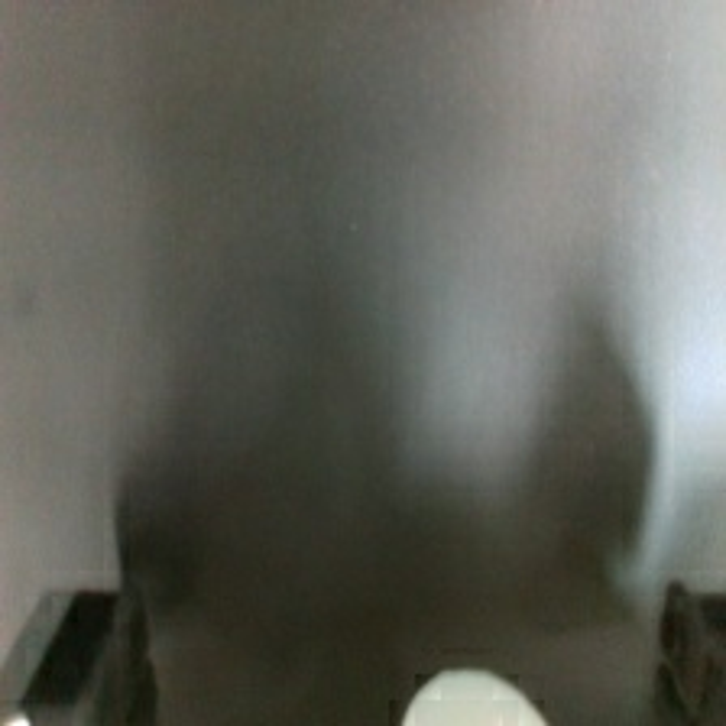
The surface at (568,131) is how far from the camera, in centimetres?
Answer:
7.9 centimetres.
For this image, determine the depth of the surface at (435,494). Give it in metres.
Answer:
0.089 metres.
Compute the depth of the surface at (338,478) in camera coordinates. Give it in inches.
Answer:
3.4 inches.
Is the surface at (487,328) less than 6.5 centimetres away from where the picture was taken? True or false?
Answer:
False.
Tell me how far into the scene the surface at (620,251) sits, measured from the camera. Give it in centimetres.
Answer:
8.3 centimetres.
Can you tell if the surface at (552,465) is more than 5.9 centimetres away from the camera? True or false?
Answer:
True.
